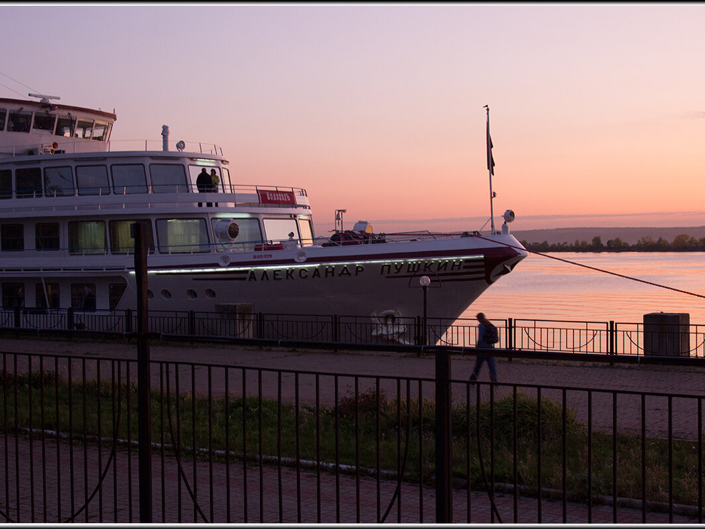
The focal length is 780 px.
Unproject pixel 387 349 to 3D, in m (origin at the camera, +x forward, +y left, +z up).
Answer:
(4.52, -0.21, -0.50)

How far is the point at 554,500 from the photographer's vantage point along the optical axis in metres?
7.30

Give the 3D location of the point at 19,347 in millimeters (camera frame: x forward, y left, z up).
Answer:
(20378, 8682, -2152)

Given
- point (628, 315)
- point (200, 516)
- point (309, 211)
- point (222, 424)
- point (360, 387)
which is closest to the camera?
point (200, 516)

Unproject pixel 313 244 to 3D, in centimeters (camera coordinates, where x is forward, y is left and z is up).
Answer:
(2502, 124, 64)

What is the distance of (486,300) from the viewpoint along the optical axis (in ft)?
193

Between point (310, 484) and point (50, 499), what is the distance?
246 centimetres

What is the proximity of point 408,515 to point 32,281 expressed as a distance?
23.4 metres

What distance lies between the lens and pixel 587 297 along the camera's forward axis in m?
62.1

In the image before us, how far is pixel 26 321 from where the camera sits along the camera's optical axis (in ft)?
88.2

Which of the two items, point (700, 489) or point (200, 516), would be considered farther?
point (200, 516)

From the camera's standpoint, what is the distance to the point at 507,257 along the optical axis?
21658 mm

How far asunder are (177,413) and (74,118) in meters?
27.9

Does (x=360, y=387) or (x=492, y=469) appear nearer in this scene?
(x=492, y=469)

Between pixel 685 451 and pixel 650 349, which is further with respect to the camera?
pixel 650 349

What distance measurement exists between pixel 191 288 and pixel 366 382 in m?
10.9

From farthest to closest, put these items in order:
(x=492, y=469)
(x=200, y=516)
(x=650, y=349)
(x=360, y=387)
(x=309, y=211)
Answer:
1. (x=309, y=211)
2. (x=650, y=349)
3. (x=360, y=387)
4. (x=200, y=516)
5. (x=492, y=469)

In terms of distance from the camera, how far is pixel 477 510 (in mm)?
6879

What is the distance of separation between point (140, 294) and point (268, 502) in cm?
297

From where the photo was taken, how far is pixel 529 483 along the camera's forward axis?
767 cm

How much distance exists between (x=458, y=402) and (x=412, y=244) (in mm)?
10505

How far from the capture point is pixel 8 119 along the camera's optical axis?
29.8 meters

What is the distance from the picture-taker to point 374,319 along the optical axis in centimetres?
2296
